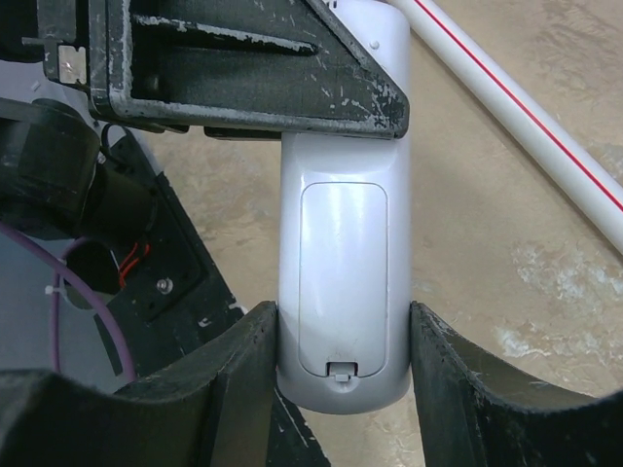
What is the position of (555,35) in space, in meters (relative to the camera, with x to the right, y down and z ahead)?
(0.181, -0.147, 0.297)

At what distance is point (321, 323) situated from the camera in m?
0.131

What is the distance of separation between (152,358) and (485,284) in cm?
27.0

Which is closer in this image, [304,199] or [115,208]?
[304,199]

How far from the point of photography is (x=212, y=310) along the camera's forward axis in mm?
353

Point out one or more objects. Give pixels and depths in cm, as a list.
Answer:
- cover (344, 277): 13.1 cm

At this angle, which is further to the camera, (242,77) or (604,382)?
(604,382)

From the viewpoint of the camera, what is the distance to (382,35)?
14.1 cm

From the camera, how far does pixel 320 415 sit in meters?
0.285

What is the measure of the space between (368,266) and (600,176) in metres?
0.187

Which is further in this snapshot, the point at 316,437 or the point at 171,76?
the point at 316,437

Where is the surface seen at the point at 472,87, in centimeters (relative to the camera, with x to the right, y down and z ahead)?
(11.6, -10.5, 29.5)

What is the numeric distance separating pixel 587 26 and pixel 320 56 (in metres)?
0.275

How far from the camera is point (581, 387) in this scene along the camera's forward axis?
22.5 centimetres

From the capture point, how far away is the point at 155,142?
1.454ft

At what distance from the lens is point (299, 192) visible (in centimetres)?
13.7

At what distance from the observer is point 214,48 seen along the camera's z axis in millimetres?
122
